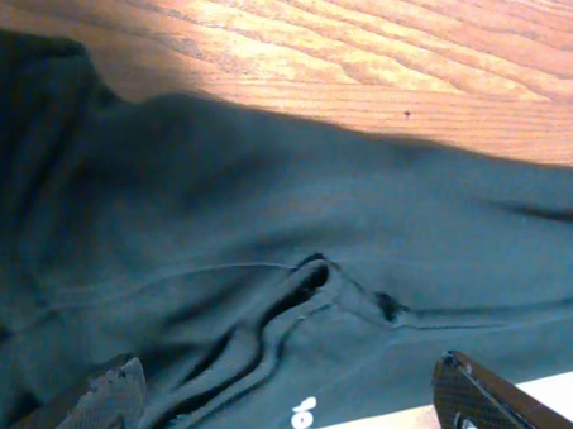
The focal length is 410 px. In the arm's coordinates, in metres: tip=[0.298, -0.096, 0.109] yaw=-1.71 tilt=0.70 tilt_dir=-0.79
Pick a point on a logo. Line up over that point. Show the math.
Logo: at (302, 411)
Going straight down, the gripper lands at: (177, 314)
Offset right in the picture ≈ 0.068 m
Offset up in the picture ≈ -0.056 m
Picture right, in the arm's axes = (cos(yaw), sin(yaw)) = (cos(-1.71), sin(-1.71)) = (-0.139, -0.990)
Picture up, in the arm's axes = (-sin(yaw), cos(yaw)) = (0.990, -0.139)
Move = offset right · picture right + offset up · picture up = 0.068 · (-0.139, -0.990) + (-0.056) · (0.990, -0.139) = (-0.065, -0.060) m
New position = tip + move = (0.298, -0.096) + (-0.065, -0.060) = (0.233, -0.156) m
Distance to move = √((-0.065)² + (-0.060)²) = 0.088 m
Lined up to begin with (within 0.02 m)? 0.088 ≥ 0.02, so no
